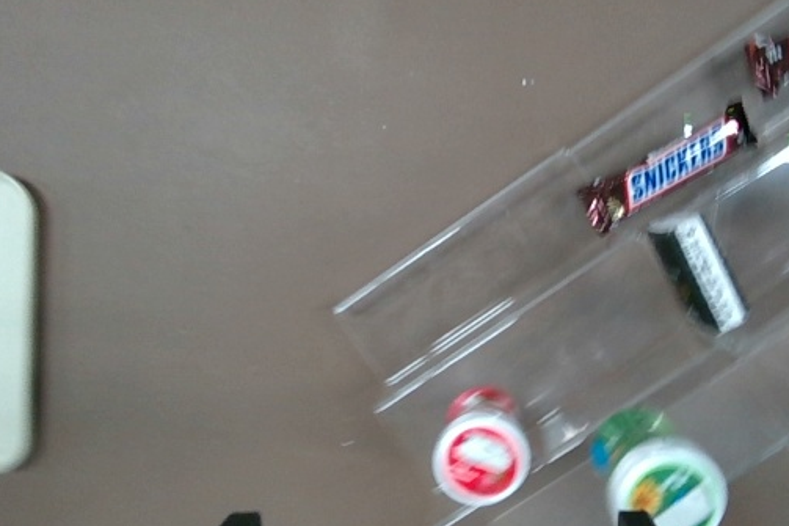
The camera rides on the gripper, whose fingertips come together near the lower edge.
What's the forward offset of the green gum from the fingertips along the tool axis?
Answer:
13.9 cm
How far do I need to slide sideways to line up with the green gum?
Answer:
Right: 10.2 cm
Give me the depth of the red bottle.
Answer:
36.0 cm
